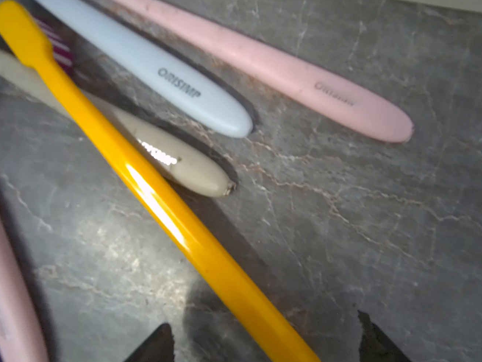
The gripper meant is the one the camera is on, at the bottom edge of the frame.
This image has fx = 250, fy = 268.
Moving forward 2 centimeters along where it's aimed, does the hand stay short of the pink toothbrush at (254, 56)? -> yes
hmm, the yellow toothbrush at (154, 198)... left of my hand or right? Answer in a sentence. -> Relative to my fingers, the yellow toothbrush at (154, 198) is on my left.
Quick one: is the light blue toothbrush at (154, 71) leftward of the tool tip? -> yes
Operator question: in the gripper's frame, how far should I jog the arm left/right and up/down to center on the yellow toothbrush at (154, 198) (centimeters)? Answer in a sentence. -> The gripper should go 4.1 centimeters to the left and 4.8 centimeters up.
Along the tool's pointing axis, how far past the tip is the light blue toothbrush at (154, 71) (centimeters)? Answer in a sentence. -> The along-axis distance from the fingertips to the light blue toothbrush at (154, 71) works out to 4.6 centimeters.
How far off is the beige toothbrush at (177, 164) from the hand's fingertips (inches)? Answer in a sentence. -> The beige toothbrush at (177, 164) is located 2.8 inches from the end effector's fingertips.
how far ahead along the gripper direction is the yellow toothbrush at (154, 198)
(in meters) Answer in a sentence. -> For the fingertips to be even with the yellow toothbrush at (154, 198), the arm must advance 0.018 meters.
